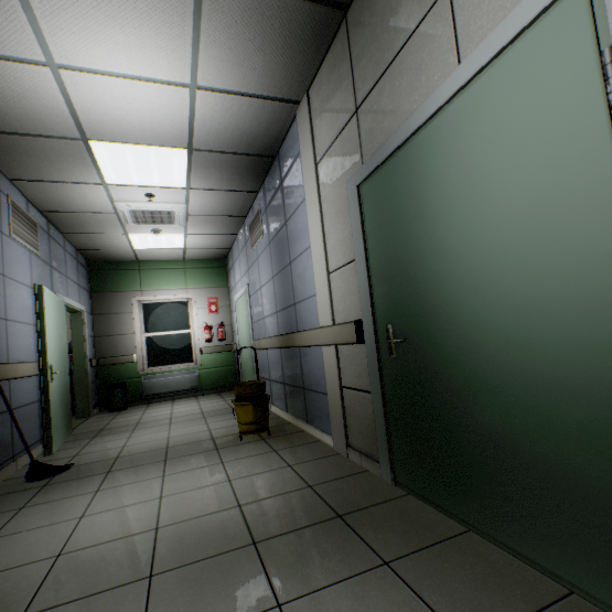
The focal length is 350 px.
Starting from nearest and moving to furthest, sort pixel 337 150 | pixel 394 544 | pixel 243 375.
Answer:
pixel 394 544 → pixel 337 150 → pixel 243 375

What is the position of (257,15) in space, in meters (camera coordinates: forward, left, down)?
(2.50, 0.33, -2.00)

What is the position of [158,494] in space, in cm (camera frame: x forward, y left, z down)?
(268, 112, 143)

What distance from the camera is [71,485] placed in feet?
10.2

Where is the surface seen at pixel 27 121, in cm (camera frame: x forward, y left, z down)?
(335, 254, -167)

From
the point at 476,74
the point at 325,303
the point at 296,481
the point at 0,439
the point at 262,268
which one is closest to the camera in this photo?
the point at 476,74

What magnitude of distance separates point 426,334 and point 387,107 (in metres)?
1.40

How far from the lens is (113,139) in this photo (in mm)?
3721

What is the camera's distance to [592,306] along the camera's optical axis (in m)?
1.14

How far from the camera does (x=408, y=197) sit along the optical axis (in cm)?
201

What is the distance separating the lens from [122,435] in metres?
4.98

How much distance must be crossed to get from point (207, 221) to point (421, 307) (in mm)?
5133

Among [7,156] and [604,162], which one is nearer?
[604,162]

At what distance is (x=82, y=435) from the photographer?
210 inches

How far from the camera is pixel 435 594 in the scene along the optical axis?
1329 mm

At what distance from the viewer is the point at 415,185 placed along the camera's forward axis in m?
1.95

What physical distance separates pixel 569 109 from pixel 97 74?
10.7ft

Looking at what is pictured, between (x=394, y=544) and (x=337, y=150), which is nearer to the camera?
(x=394, y=544)

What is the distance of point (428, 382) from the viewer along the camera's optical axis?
1945 millimetres

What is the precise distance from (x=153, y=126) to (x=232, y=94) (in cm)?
91

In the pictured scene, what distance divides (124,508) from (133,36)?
333 centimetres

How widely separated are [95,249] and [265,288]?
13.5 ft

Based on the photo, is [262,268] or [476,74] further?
[262,268]
